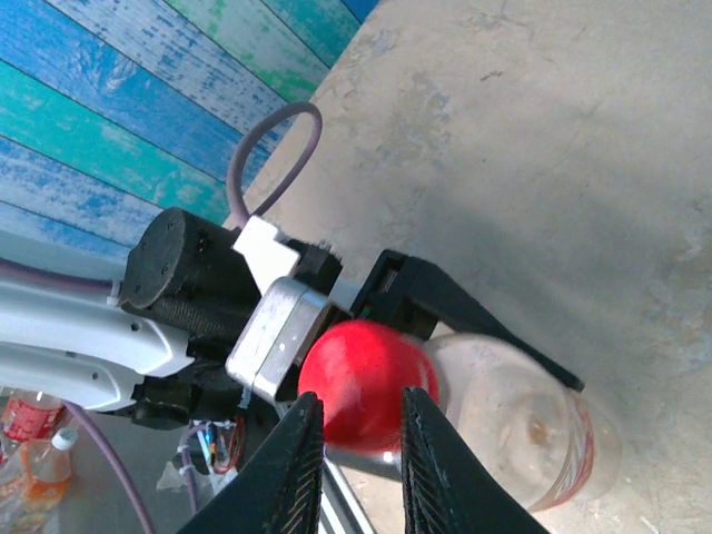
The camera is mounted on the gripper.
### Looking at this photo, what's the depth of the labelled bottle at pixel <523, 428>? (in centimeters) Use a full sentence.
Relative to the camera, the labelled bottle at pixel <523, 428> sits at a depth of 15.5 cm.

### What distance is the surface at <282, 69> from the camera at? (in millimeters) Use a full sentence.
From where the picture was taken, the surface at <282, 69> is about 642 mm away.

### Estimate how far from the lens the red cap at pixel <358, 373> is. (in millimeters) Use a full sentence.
The red cap at pixel <358, 373> sits 107 mm from the camera.

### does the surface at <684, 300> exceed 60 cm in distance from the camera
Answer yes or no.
no

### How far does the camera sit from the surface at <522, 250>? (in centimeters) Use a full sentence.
Along the camera's viewing axis, the surface at <522, 250> is 34.7 cm out.

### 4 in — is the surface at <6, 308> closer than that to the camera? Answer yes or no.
no

